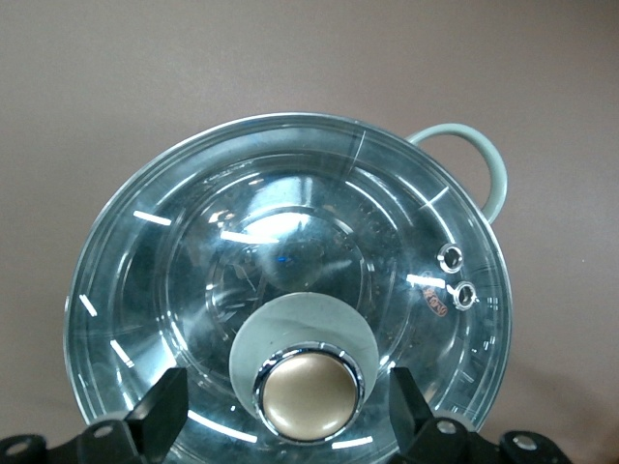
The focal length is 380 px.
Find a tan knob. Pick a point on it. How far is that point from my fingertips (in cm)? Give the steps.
Where the fingertips would meet: at (289, 377), depth ~ 16.4 cm
Tan knob: at (310, 391), depth ~ 14.2 cm
Forward = object depth - fingertip depth = 14.2 - 16.4 = -2.2 cm
Right of the fingertips ~ 1.0 cm
Down from the fingertips ~ -0.3 cm
Total distance = sqrt(forward**2 + right**2 + down**2) = sqrt((-2.2)**2 + 1.0**2 + (-0.3)**2) = 2.4 cm
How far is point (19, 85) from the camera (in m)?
0.29
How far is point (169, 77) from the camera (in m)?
0.30
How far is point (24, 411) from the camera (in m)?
0.34
